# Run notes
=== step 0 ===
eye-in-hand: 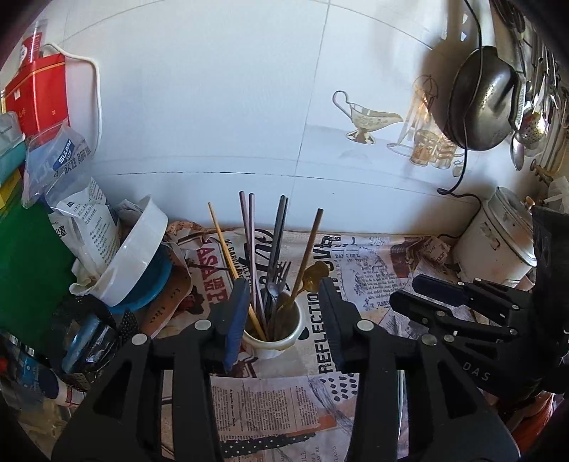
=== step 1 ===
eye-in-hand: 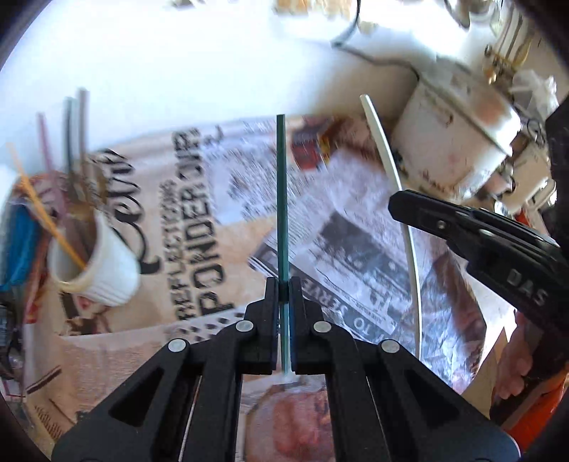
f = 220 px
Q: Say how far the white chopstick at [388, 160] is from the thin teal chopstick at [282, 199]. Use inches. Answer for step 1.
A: Best guess: 3.0 inches.
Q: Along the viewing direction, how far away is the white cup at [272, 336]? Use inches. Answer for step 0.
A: It's about 11.1 inches away.
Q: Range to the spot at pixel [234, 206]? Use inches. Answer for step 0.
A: Somewhere near 15.6 inches.
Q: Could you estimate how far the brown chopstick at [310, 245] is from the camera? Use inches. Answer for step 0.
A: Its depth is about 10.1 inches.
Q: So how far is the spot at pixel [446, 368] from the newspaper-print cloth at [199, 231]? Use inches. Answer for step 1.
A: Just about 16.8 inches.
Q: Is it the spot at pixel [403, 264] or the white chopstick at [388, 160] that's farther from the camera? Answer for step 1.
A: My answer is the spot at pixel [403, 264].
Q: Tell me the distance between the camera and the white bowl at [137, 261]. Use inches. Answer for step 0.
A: Maybe 8.9 inches.
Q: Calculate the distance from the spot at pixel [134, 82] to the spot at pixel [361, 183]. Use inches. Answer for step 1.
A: Straight line: 16.0 inches.
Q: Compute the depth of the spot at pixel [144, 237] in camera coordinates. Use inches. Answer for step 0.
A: The depth is 9.4 inches.
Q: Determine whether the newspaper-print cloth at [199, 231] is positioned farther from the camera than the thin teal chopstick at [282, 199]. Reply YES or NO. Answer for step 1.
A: YES
